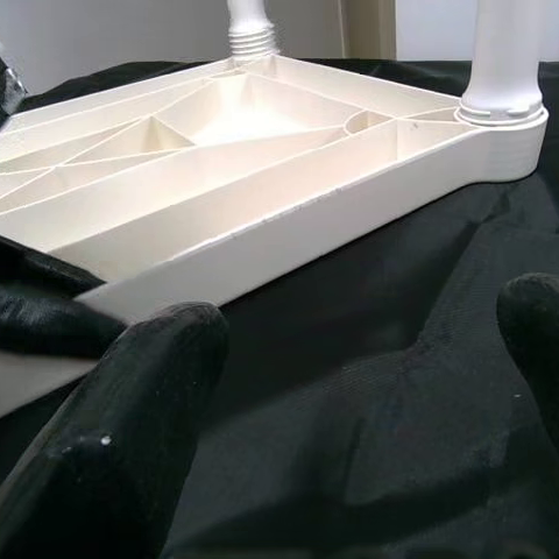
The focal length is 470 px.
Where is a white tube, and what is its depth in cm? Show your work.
Location: (502, 96)
Opposite edges: (473, 61), (539, 63)
Span in pixels = sqrt((539 - 473)^2 + (63 - 61)^2) = 66 px
Physical span ≈ 3.4 cm
Distance from the camera = focal length * physical span / span in pixels = 470 * 3.4 / 66 = 24.2 cm
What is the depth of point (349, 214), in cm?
23.3
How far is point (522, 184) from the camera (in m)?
0.277
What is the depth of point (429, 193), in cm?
26.2
